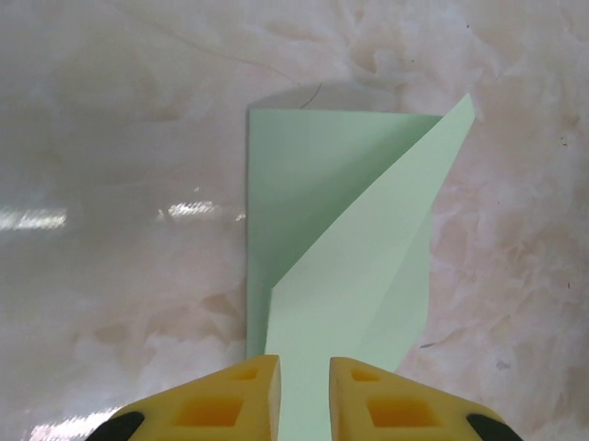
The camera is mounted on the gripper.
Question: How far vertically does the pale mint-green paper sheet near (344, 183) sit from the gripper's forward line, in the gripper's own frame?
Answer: up: 0.021 m

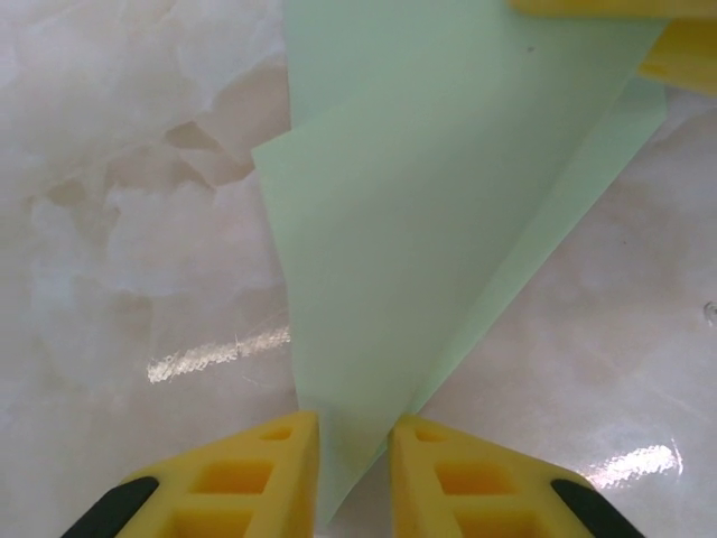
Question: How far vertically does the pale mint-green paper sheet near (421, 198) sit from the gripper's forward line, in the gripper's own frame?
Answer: up: 0.040 m

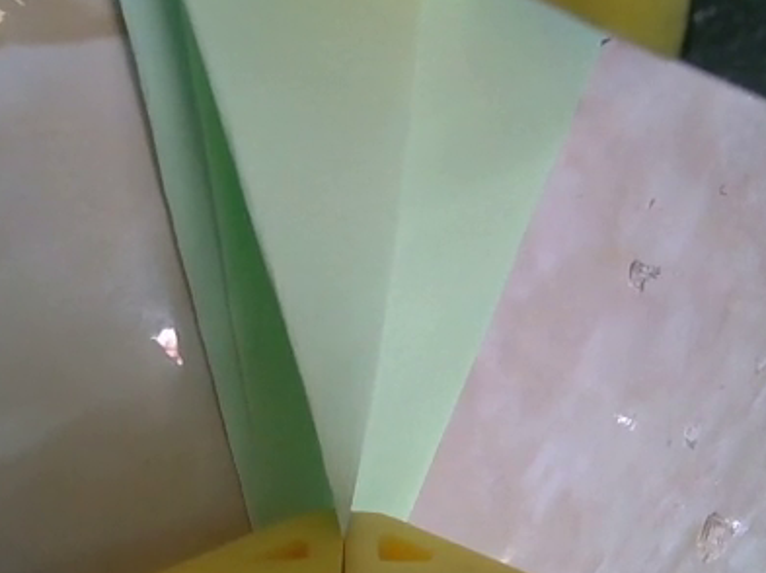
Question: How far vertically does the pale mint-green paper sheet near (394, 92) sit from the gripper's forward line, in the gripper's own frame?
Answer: up: 0.051 m

